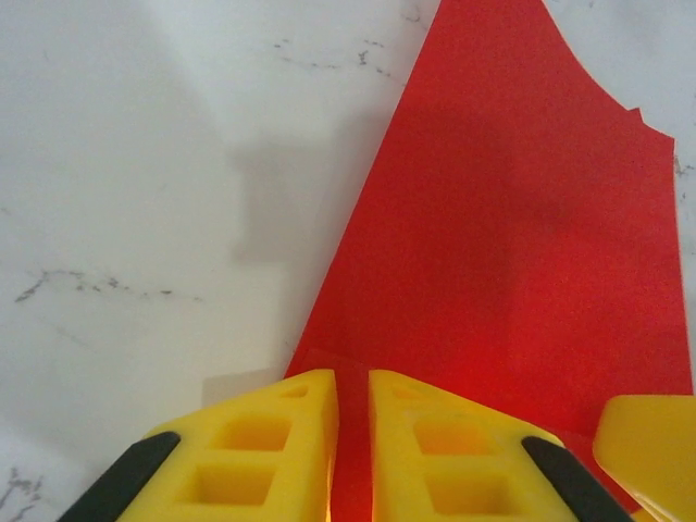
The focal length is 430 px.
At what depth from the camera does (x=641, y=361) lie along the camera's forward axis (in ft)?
0.430

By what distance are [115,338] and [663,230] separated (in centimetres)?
15.9

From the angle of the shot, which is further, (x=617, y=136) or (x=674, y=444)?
(x=617, y=136)

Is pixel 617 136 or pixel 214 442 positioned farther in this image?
pixel 617 136

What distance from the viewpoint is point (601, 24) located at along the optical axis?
12.9 cm

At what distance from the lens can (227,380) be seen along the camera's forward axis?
0.085 meters

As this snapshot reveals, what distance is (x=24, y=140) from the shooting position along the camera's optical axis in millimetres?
70

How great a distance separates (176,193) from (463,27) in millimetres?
81

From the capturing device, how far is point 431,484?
5.4 cm

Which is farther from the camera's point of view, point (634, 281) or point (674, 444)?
point (634, 281)

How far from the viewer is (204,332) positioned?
83 millimetres

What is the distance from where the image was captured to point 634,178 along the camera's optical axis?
0.131m

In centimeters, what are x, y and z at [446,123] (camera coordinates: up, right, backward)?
(3.3, 2.4, -10.3)

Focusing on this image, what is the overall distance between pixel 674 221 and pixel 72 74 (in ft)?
0.562

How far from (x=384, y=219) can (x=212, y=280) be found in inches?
1.55

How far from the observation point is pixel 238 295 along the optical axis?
85 millimetres

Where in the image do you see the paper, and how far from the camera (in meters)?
(511,240), 0.111 meters

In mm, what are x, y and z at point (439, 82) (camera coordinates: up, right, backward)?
(43, 23, -103)
